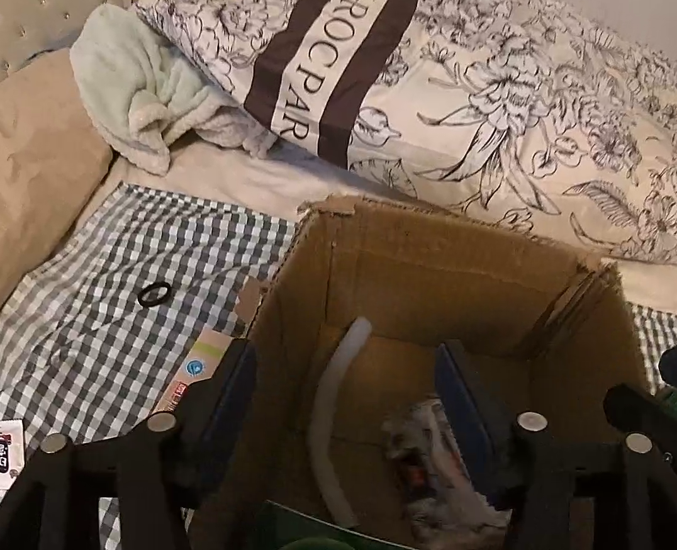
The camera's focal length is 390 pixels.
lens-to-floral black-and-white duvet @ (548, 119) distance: 38.8 cm
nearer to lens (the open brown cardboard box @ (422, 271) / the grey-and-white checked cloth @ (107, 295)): The open brown cardboard box
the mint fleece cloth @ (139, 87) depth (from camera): 44.2 cm
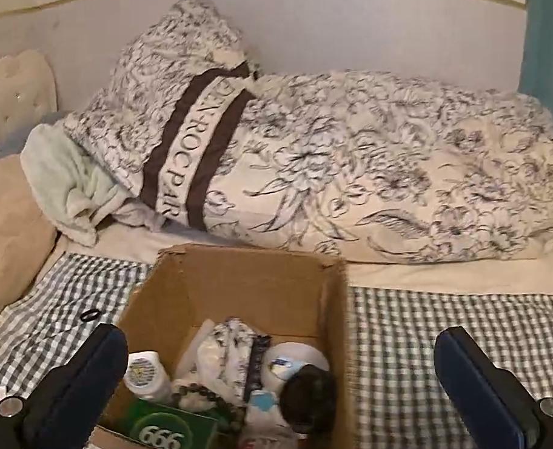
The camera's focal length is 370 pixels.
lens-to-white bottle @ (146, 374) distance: 33.1 cm
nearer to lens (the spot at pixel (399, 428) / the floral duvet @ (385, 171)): The spot at pixel (399, 428)
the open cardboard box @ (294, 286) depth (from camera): 46.3 cm
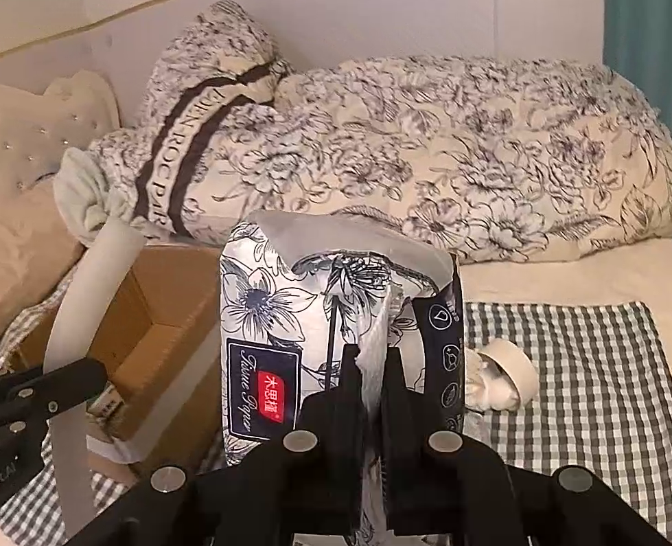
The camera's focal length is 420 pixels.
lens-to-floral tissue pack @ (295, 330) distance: 12.9 cm
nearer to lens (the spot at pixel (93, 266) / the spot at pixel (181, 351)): The spot at pixel (93, 266)
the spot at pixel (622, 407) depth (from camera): 37.8 cm
